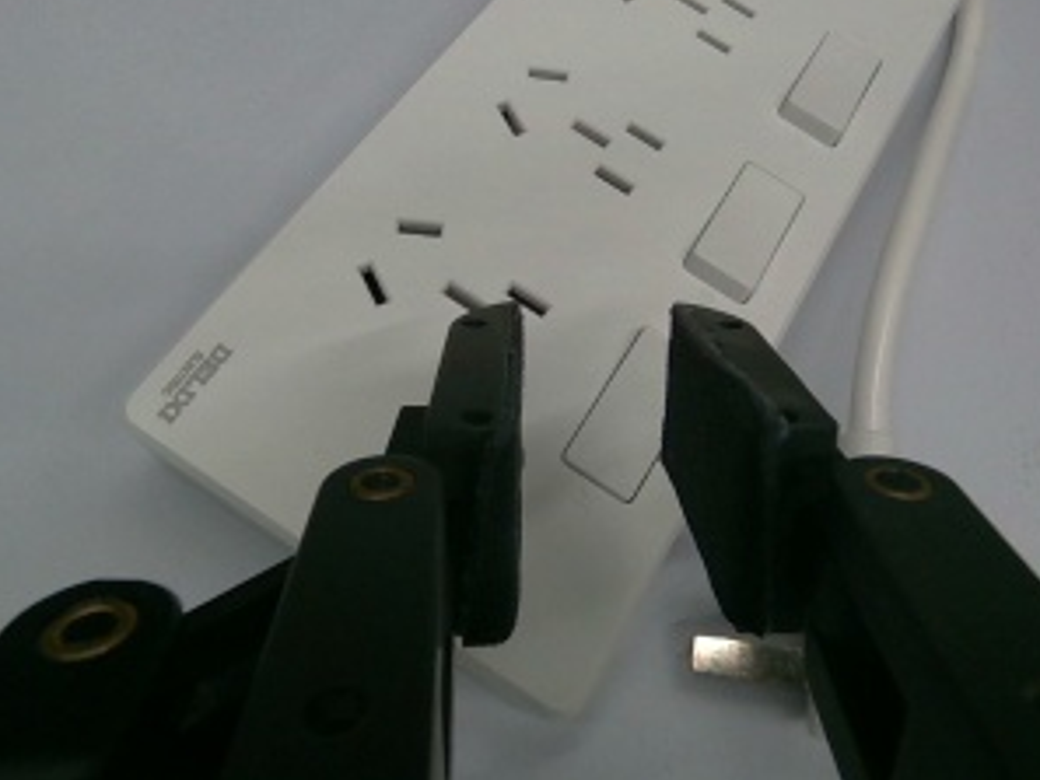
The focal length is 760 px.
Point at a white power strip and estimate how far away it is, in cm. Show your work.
Location: (611, 169)
Opposite edges: (380, 122), (779, 334)
Size in the image = √((779 − 380)² + (334 − 122)²) = 452 px
Real size ≈ 8.5 cm
Depth = focal length × real size ÷ size in the image = 760 × 8.5 ÷ 452 = 14.3 cm
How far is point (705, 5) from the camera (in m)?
0.17
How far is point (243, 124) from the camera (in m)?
0.17
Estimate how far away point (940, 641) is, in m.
0.06
